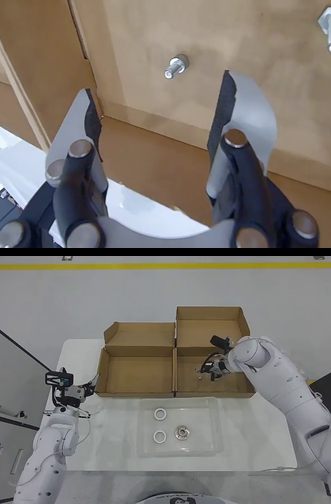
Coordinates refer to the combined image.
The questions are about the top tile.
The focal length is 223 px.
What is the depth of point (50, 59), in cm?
18.3
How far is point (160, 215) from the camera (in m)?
0.359
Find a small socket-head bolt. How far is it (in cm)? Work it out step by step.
Location: (176, 66)
Endpoints: (165, 77), (186, 56)
Apparent size = √((186 - 165)² + (77 - 56)²) = 30 px
Real size ≈ 2.1 cm
Depth = focal length × real size / apparent size = 223 × 2.1 / 30 = 15.6 cm
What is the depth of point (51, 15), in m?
0.174
